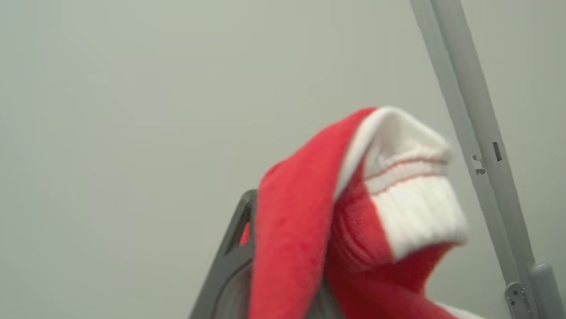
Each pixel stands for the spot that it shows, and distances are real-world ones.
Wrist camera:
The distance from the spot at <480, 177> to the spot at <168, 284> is 0.53 meters.
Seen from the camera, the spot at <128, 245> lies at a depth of 0.52 meters.
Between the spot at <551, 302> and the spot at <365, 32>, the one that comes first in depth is the spot at <365, 32>.
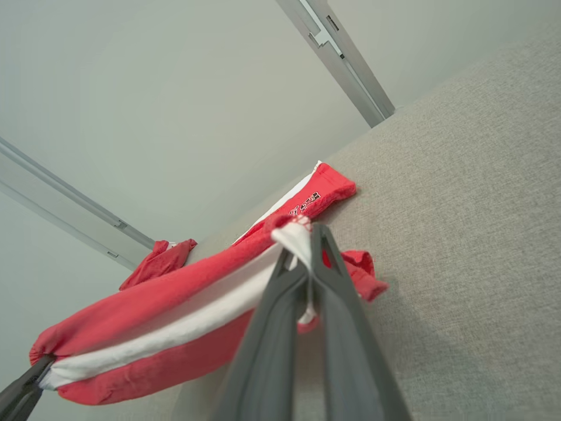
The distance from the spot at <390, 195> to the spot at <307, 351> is 0.17 meters.
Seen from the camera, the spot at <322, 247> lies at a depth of 0.10 meters.
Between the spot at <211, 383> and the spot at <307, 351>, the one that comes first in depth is the spot at <307, 351>.
